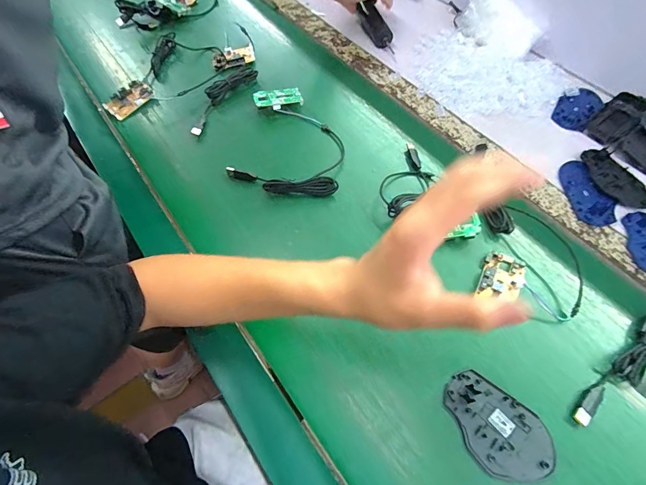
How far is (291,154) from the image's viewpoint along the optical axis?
548mm

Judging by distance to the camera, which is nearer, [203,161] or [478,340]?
[478,340]

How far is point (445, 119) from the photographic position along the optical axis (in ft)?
1.83

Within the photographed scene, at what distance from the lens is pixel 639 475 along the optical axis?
12.84 inches

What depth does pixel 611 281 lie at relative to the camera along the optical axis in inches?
16.44

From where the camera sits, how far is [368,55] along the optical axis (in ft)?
2.12

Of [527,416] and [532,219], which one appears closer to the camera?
[527,416]

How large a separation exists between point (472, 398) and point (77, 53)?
94.3 centimetres

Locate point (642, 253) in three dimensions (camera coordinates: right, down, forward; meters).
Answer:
(0.407, 0.014, 0.438)

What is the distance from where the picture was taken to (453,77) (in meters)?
0.59

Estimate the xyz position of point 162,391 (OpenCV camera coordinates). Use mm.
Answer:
(-483, 448, 1009)

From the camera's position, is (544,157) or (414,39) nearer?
(544,157)

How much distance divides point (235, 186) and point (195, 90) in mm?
226

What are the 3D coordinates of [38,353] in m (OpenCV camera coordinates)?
(-0.205, 0.080, 0.240)

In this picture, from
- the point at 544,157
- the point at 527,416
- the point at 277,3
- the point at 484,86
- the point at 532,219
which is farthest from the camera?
the point at 277,3

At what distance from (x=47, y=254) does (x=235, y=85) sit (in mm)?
400

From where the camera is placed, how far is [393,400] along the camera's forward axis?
368 mm

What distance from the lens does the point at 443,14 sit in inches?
28.56

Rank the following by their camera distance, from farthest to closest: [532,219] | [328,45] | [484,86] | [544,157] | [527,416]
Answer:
1. [328,45]
2. [484,86]
3. [544,157]
4. [532,219]
5. [527,416]

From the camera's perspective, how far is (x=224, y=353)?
38.3cm

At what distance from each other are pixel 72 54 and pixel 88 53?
0.137ft

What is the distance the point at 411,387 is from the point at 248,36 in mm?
682

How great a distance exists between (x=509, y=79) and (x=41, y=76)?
2.266 feet
